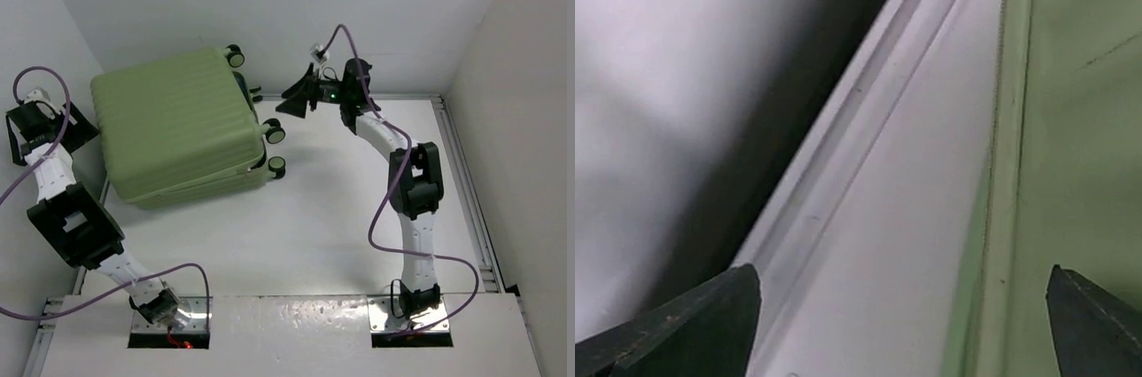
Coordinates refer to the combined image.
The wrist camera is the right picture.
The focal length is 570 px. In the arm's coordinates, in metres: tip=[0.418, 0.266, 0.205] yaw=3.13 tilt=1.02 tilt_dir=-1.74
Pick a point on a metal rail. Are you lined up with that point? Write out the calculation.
Metal rail: at (881, 107)
Spot straight below the gripper: (837, 281)
Error right in the image ≈ 0.026 m
Error up in the image ≈ 0.107 m
Image right, in the arm's axes = (cos(yaw), sin(yaw)) = (cos(3.13), sin(3.13)) = (-1.000, 0.012)
Image up, in the arm's axes = (-sin(yaw), cos(yaw)) = (-0.012, -1.000)
Move = error right × image right + error up × image up = 0.026 × (-1.000, 0.012) + 0.107 × (-0.012, -1.000) = (-0.027, -0.107) m
New position = tip + move = (0.418, 0.266) + (-0.027, -0.107) = (0.391, 0.159) m
Distance to move = √((-0.027)² + (-0.107)²) = 0.110 m
Lined up (within 0.02 m)? 0.110 ≥ 0.02, so no
